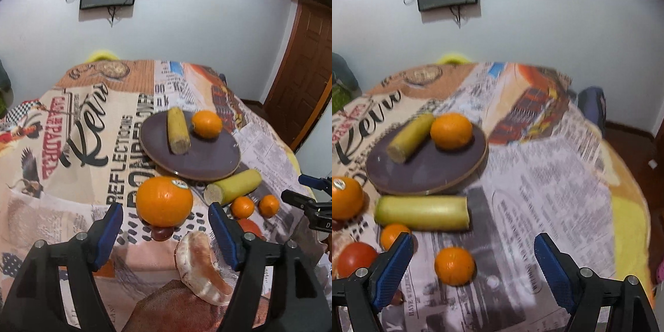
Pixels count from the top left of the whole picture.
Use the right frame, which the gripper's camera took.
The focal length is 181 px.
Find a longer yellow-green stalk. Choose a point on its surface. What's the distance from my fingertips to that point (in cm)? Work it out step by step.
Where the fingertips would meet: pixel (474, 239), depth ≈ 12.9 cm
Longer yellow-green stalk: pixel (423, 212), depth ≈ 18.1 cm
Forward = object depth - fingertip depth = 18.1 - 12.9 = 5.2 cm
Right of the fingertips ≈ -5.3 cm
Down from the fingertips ≈ -1.3 cm
Total distance = √(forward² + right² + down²) = √(5.2² + (-5.3)² + (-1.3)²) = 7.5 cm
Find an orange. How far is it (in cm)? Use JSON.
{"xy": [451, 130], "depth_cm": 24.9}
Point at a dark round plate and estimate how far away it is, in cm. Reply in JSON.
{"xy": [431, 174], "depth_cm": 24.8}
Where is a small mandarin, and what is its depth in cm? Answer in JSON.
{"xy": [454, 266], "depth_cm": 14.6}
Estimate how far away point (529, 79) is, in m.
0.416
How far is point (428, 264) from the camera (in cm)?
17.0
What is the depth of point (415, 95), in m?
0.443
